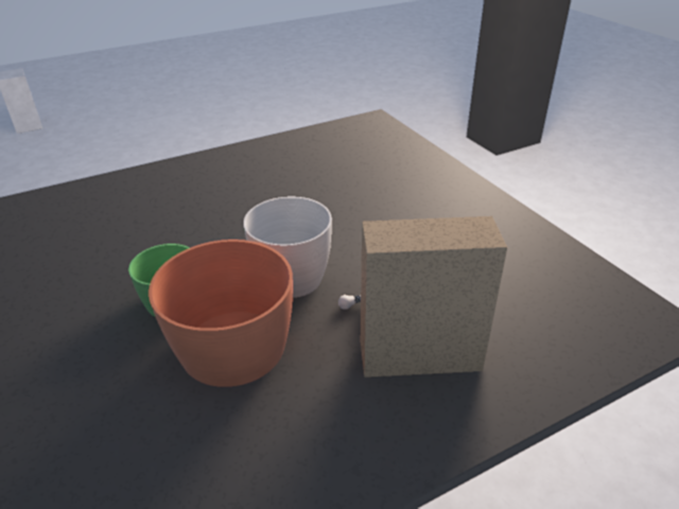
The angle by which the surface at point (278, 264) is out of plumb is 5°.
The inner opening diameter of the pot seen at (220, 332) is 8.0 inches.
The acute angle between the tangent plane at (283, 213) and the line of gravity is 4°.
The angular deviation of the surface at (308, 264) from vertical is 6°.
